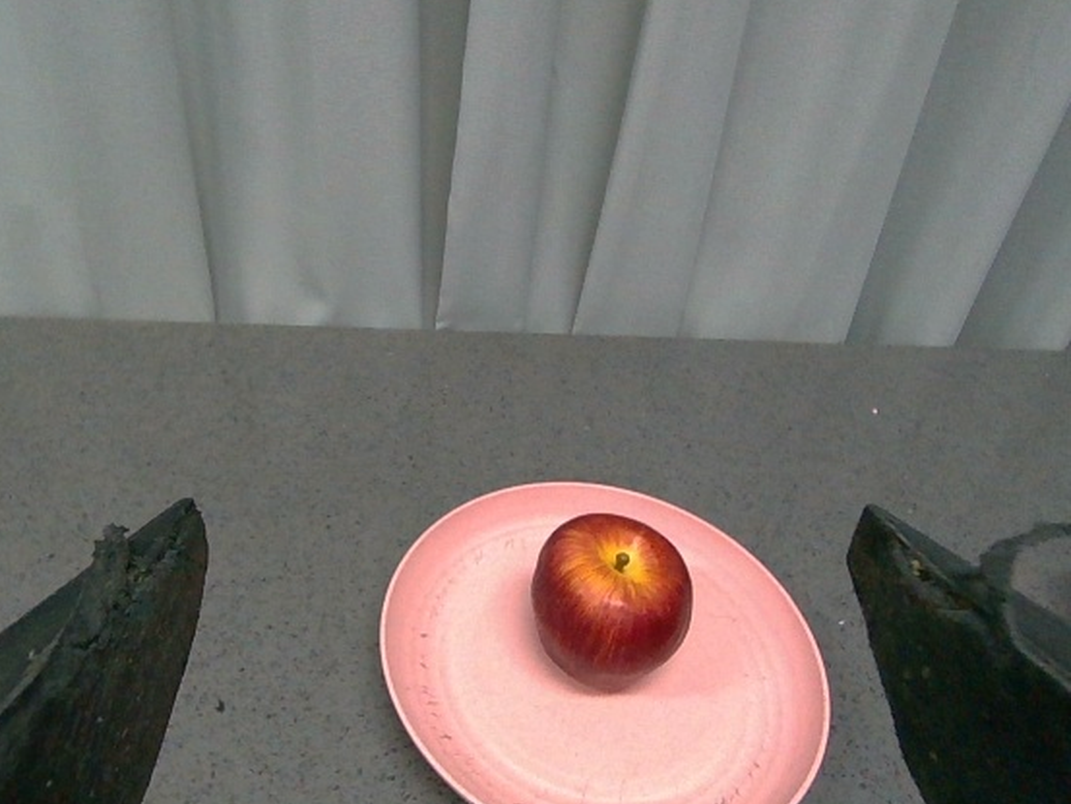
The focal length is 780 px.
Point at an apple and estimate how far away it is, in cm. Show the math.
Pixel: (611, 601)
Opposite edges: (548, 538), (668, 657)
Apparent size = sqrt((668 - 548)^2 + (657 - 538)^2) = 169 px
Real size ≈ 7.8 cm
Distance = focal length * real size / apparent size = 780 * 7.8 / 169 = 36.0 cm
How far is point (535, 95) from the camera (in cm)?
58.9
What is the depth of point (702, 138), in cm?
61.0
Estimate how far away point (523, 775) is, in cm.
35.2
